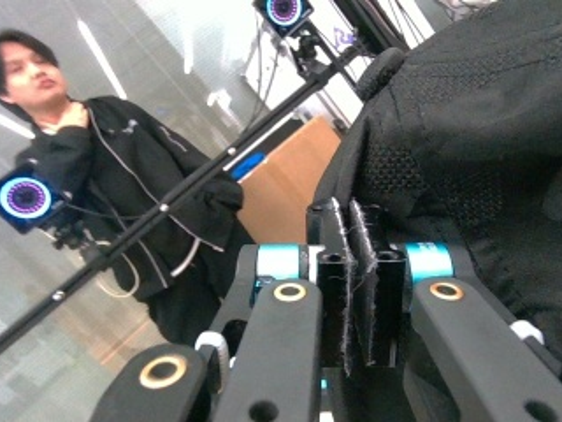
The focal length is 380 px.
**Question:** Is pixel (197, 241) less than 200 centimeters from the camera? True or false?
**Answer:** True

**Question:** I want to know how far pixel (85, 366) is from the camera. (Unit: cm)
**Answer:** Roughly 225.2 centimeters.

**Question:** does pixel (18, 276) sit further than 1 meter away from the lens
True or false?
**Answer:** True

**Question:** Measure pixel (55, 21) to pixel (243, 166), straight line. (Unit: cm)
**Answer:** Roughly 132.2 centimeters.

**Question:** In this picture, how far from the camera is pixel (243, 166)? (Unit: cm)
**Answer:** The camera is 192.9 centimeters from pixel (243, 166).

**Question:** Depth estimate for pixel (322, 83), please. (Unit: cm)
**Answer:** Approximately 118.3 centimeters.

